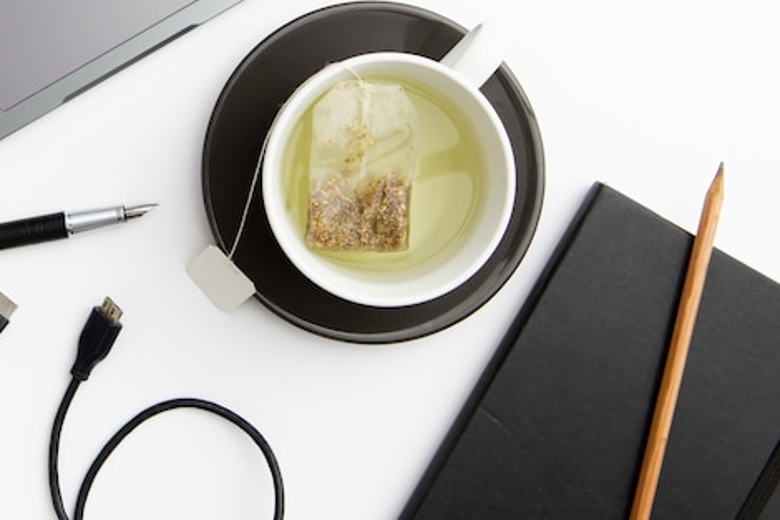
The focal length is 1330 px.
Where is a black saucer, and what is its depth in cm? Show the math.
Location: (253, 128)
Opposite edges: (276, 32), (435, 331)
Apparent size = sqrt((435 - 276)^2 + (331 - 32)^2) = 339 px
Actual size: about 14.7 cm
Distance = focal length * actual size / apparent size = 1330 * 14.7 / 339 = 57.7 cm
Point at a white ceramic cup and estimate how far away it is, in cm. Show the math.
Location: (430, 191)
Opposite edges: (287, 255), (503, 128)
Apparent size = sqrt((503 - 287)^2 + (255 - 128)^2) = 251 px
Actual size: about 10.2 cm
Distance = focal length * actual size / apparent size = 1330 * 10.2 / 251 = 54.0 cm
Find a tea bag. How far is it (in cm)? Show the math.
Location: (360, 168)
Opposite edges: (354, 250), (369, 82)
Apparent size = sqrt((369 - 354)^2 + (250 - 82)^2) = 169 px
Actual size: about 7.0 cm
Distance = focal length * actual size / apparent size = 1330 * 7.0 / 169 = 55.1 cm
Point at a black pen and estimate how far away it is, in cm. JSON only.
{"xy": [9, 235], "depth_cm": 57.7}
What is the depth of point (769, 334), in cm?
57.5
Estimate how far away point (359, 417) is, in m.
0.584
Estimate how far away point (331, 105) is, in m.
0.542
